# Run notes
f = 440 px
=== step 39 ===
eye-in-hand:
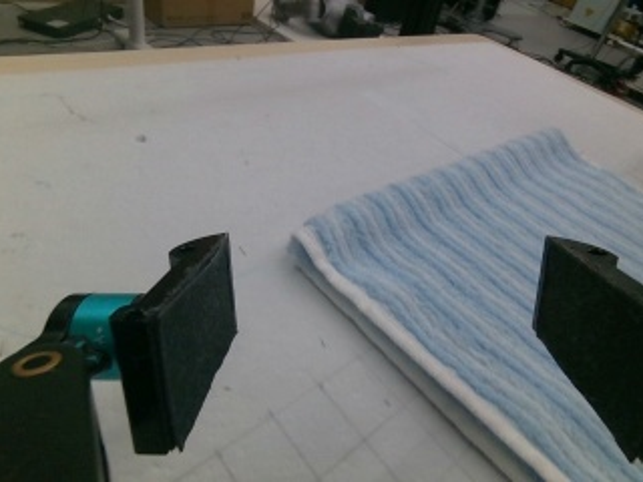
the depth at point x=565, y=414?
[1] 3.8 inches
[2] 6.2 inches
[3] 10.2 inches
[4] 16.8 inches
2
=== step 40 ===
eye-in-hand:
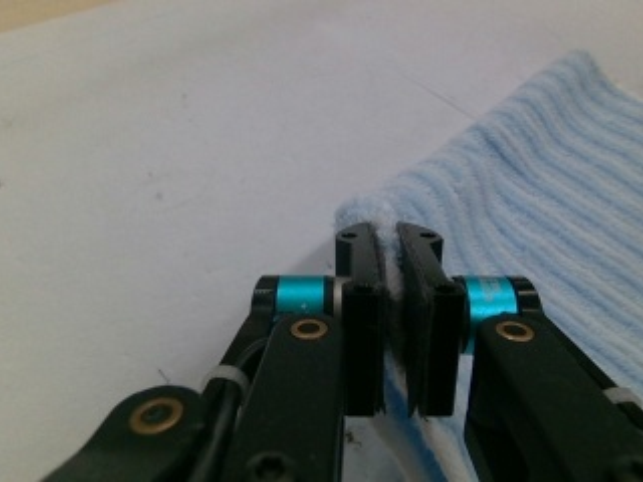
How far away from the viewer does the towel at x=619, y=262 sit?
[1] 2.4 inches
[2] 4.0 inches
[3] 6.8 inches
3
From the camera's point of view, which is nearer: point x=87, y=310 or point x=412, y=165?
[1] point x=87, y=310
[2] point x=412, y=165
1
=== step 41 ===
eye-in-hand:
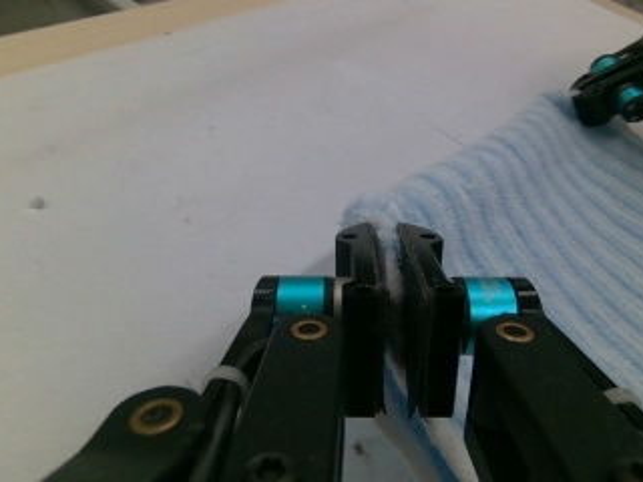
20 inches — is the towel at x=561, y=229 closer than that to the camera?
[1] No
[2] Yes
2
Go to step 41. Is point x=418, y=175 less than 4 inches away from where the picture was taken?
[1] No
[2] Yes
1
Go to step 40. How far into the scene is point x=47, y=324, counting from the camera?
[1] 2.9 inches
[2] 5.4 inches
2
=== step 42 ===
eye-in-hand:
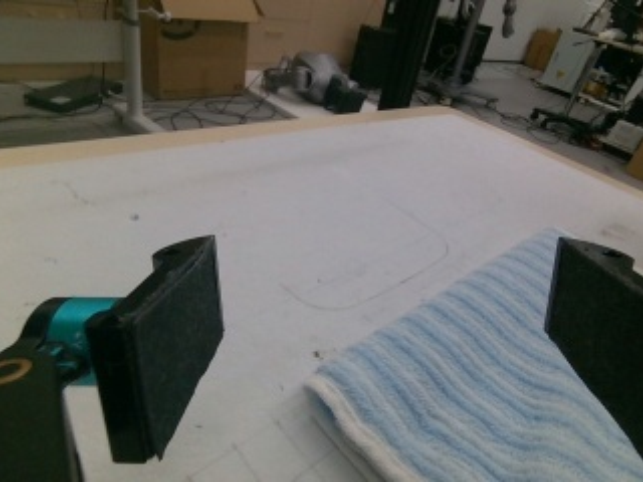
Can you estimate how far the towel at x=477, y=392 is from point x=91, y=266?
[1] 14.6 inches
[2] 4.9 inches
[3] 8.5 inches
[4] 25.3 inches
3
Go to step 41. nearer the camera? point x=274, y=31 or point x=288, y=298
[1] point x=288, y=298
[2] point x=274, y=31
1
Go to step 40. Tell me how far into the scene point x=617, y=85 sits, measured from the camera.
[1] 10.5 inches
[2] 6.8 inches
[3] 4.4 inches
1
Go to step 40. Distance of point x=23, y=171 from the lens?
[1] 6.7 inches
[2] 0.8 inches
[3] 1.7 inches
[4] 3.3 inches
1
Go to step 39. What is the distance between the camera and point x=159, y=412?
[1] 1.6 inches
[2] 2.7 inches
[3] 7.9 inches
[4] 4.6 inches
2
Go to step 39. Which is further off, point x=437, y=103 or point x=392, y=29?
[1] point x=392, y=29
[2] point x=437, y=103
1
